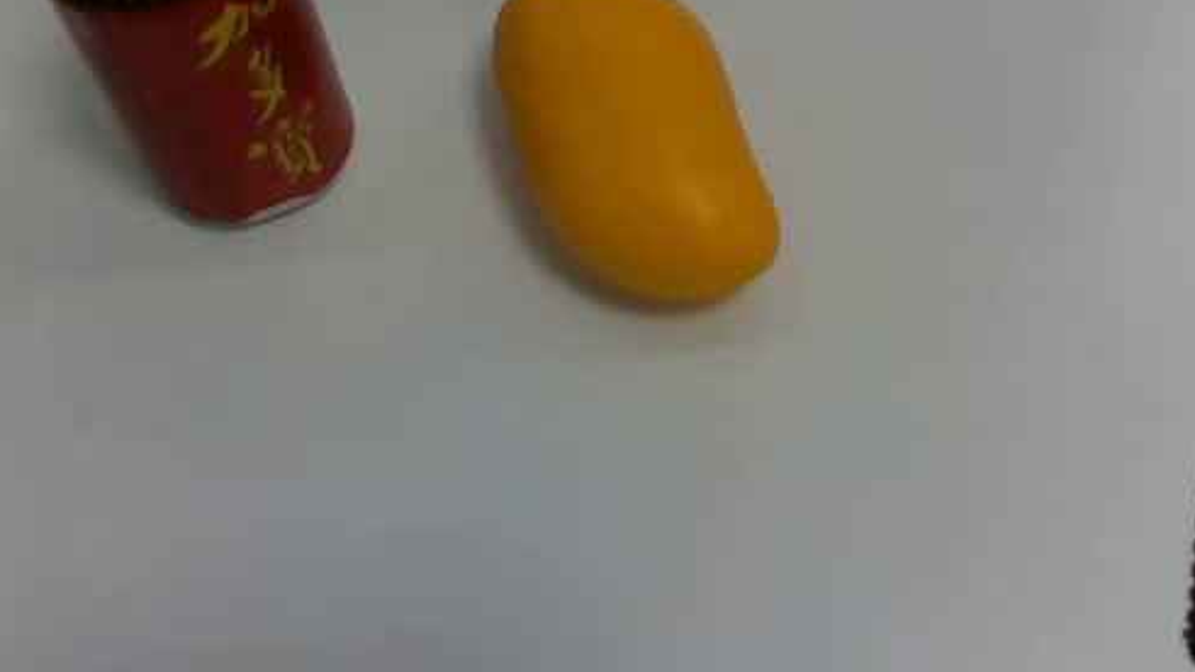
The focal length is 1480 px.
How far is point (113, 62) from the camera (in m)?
0.39
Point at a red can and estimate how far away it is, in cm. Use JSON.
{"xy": [193, 8], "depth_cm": 38.0}
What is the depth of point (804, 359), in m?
0.41
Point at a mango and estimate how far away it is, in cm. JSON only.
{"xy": [636, 132], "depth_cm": 40.0}
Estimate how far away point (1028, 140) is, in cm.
45.9
